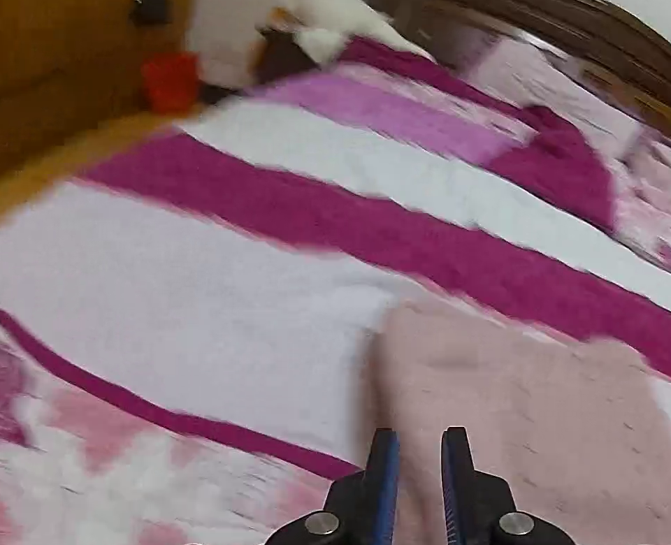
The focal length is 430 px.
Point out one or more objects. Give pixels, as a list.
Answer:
- sweater [528,413]

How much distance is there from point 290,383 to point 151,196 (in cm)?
29.3

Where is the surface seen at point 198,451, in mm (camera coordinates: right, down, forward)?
(-82, 97, 221)

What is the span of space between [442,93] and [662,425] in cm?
131.3

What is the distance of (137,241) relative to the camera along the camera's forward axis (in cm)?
37.4

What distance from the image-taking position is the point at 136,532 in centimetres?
17.4

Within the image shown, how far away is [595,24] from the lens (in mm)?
1390

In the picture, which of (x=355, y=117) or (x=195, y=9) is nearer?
(x=355, y=117)

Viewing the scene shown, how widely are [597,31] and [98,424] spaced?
6.764 ft

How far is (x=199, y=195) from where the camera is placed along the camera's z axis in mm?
465

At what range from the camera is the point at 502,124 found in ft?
3.945

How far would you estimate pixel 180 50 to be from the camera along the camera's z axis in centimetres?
204.7

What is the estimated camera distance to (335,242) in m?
0.431

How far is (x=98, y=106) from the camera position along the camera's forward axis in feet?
5.494

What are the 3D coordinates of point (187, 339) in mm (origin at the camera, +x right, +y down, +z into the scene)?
(-106, 44, 289)

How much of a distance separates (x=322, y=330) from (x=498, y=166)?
59.4cm

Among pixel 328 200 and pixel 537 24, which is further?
pixel 537 24

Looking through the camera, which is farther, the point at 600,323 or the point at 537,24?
the point at 537,24
